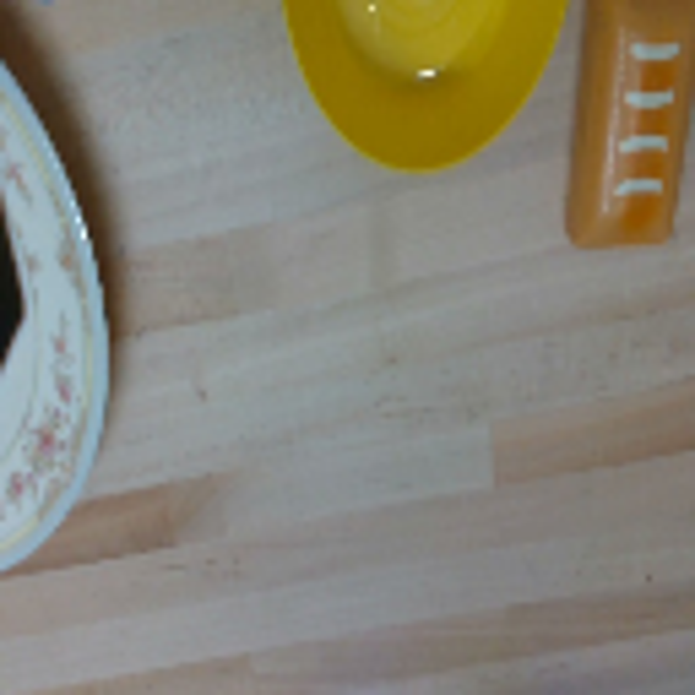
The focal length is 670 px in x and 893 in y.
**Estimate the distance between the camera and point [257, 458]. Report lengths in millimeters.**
Approx. 392 mm

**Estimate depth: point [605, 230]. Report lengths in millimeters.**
Approx. 328 mm

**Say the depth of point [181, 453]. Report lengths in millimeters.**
Approx. 389 mm

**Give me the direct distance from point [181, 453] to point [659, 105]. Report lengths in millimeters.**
Approx. 282 mm

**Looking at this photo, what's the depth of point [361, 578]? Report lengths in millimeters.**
Approx. 422 mm

